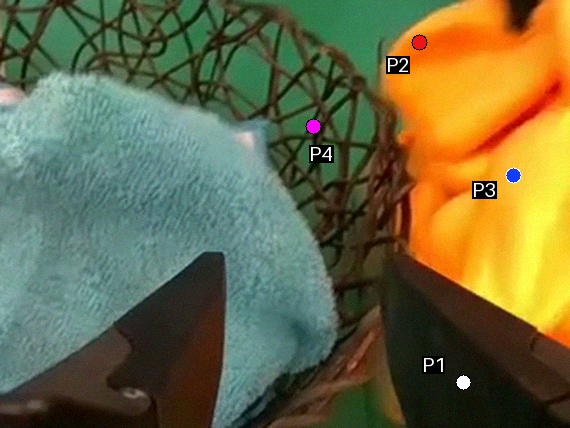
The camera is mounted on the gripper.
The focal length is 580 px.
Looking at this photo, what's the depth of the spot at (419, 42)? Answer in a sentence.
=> The estimated depth of the spot at (419, 42) from the camera is 28.4 cm.
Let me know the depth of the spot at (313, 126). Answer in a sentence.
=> The depth of the spot at (313, 126) is 33.4 cm.
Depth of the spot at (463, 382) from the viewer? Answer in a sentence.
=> The spot at (463, 382) lies at roughly 7.4 cm from the camera.
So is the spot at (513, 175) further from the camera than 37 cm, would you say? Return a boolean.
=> False
